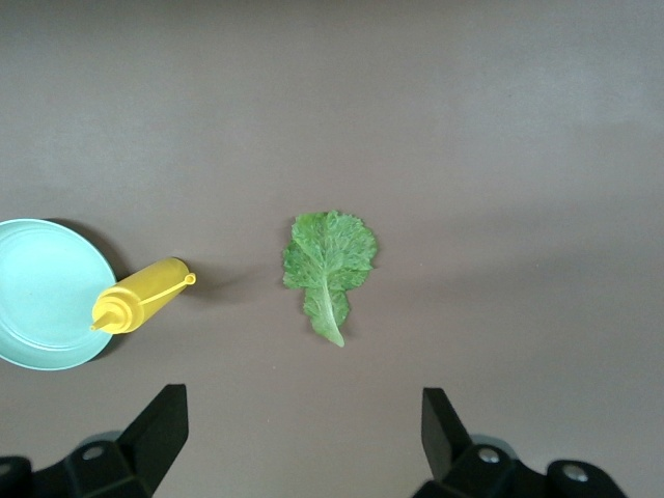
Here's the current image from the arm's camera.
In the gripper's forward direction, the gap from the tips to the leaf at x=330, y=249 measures 13.5 in.
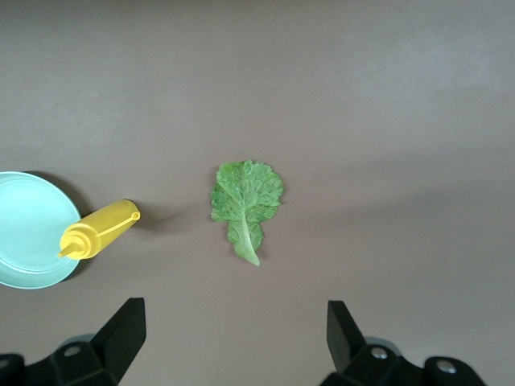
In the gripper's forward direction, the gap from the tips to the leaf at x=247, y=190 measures 13.5 in.
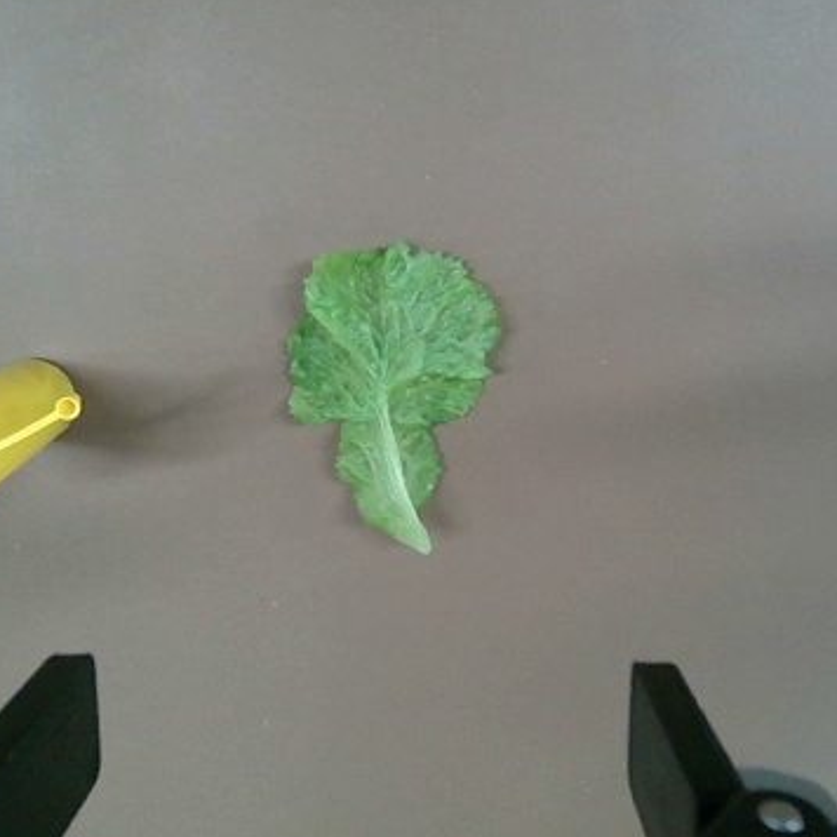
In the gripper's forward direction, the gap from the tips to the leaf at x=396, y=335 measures 13.4 in.
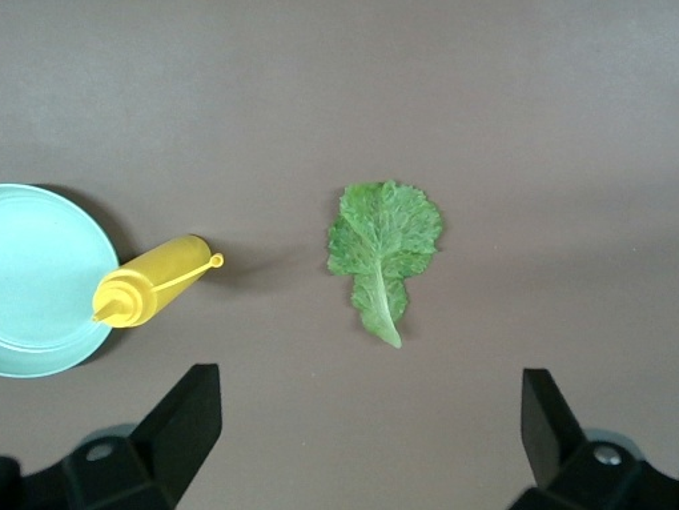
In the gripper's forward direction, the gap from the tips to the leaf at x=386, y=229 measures 14.5 in.
